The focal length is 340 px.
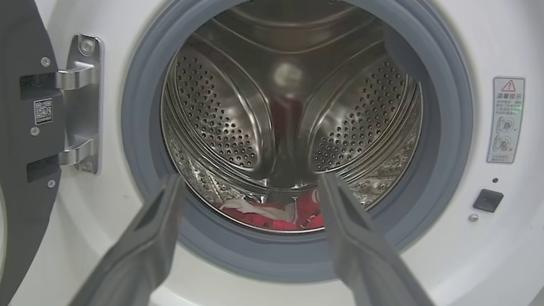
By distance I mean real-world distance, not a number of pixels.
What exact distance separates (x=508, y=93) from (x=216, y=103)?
539 millimetres

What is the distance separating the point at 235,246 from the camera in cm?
42.0

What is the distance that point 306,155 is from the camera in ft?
2.526

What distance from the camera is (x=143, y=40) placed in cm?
31.3

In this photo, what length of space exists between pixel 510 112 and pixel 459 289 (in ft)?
0.648

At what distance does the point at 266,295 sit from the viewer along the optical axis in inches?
16.72

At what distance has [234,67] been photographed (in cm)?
69.5

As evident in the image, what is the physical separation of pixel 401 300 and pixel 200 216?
1.250 feet

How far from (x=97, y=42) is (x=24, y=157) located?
0.120m

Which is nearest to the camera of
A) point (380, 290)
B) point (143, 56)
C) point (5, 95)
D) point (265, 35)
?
point (380, 290)

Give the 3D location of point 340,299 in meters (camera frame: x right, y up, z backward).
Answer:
(0.083, -0.178, -0.421)

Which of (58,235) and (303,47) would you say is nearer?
(58,235)

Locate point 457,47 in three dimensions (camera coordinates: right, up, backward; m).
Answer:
(0.157, 0.089, -0.300)

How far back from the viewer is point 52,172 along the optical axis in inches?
12.07

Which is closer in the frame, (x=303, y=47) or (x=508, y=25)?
(x=508, y=25)

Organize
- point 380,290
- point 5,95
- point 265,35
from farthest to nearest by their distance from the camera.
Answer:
point 265,35 > point 5,95 > point 380,290

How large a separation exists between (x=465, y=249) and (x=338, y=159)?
40.9 centimetres

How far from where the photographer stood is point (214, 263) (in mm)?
406

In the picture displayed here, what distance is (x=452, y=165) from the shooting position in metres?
0.338

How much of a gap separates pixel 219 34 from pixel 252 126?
0.198m

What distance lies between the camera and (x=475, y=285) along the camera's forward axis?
37.3cm

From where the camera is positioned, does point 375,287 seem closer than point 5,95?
Yes

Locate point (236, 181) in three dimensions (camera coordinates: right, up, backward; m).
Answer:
(-0.082, -0.063, -0.778)
